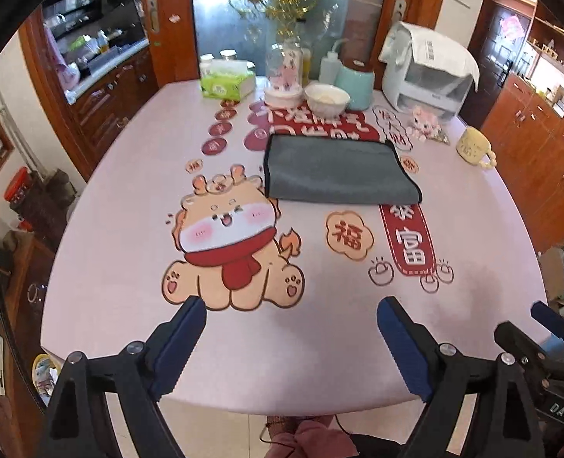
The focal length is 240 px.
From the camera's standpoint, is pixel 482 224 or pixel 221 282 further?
pixel 482 224

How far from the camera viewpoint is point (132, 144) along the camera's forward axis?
49.2cm

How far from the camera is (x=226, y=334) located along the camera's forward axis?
28.7 cm

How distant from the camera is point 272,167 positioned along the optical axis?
41.2 cm

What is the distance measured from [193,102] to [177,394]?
0.698 meters

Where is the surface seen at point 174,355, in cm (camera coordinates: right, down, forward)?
(-4.2, 4.8, 7.6)

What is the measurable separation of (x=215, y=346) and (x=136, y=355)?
0.792 feet

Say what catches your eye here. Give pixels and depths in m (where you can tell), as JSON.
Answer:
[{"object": "glass dome", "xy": [285, 73]}, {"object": "grey towel", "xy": [335, 170], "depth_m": 0.430}, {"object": "white appliance", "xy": [426, 73], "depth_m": 0.495}, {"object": "yellow mug", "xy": [475, 147], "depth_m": 0.473}, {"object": "pink plush toy", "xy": [424, 122], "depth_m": 0.506}, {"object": "pink printed table", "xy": [108, 205], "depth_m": 0.391}]

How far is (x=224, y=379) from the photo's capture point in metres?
0.254

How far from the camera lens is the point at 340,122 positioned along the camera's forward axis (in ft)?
1.813

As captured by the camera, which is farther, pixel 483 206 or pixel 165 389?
pixel 483 206

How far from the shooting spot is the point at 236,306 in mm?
308

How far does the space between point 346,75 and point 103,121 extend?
1.501 metres

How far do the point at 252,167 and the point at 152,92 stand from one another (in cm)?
192.7

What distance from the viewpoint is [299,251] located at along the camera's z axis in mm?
356

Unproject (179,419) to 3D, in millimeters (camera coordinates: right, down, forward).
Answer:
(-464, 834, 728)

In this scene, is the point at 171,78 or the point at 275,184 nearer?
the point at 275,184

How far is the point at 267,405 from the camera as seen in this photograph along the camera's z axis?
0.239 meters
